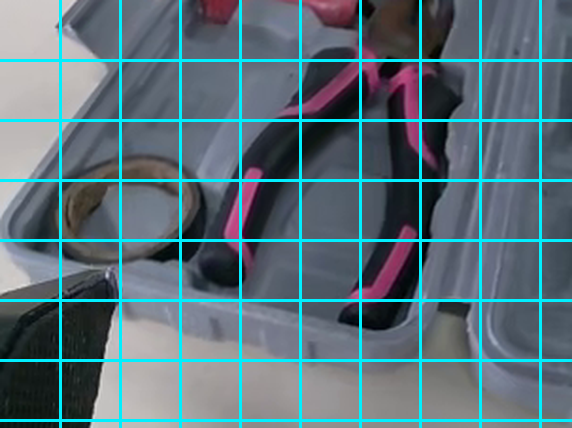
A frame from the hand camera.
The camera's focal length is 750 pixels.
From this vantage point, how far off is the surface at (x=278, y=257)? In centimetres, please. 20.8 cm
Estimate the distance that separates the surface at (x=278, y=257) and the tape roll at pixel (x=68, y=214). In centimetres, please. 6.2 cm
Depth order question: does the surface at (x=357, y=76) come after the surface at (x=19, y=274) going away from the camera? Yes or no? Yes
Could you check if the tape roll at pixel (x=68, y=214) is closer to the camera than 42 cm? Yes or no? Yes
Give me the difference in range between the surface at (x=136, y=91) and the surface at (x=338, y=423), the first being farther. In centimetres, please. 7.4 cm
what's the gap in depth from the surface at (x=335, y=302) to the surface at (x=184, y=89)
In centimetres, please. 6.0 cm
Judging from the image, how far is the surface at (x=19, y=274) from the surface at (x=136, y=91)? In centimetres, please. 7.6 cm
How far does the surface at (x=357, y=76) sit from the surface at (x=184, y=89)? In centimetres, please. 6.0 cm
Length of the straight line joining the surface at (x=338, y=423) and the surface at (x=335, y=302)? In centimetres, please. 3.4 cm
